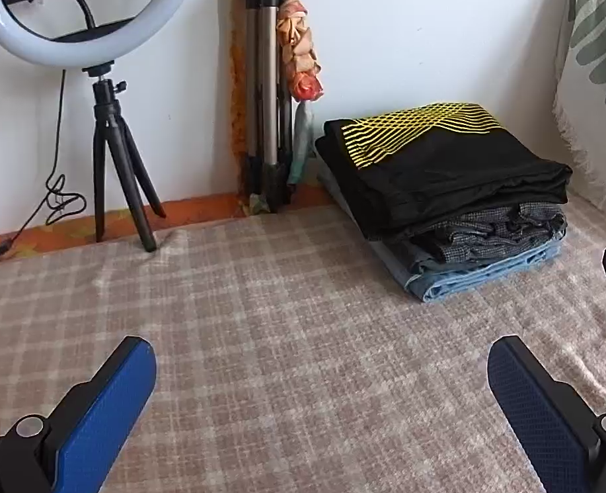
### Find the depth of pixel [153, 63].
Roughly 0.460 m.

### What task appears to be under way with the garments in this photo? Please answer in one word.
Folding

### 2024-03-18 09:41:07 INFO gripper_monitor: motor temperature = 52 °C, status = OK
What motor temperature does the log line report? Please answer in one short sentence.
The reported motor temperature is 52 °C.

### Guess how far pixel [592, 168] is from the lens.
Roughly 0.556 m.

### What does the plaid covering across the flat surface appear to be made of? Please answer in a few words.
Woven fabric

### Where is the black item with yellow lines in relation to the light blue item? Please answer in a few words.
Above it, in the same stack

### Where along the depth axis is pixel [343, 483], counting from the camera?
Roughly 0.252 m.

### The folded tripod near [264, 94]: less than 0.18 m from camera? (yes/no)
No.

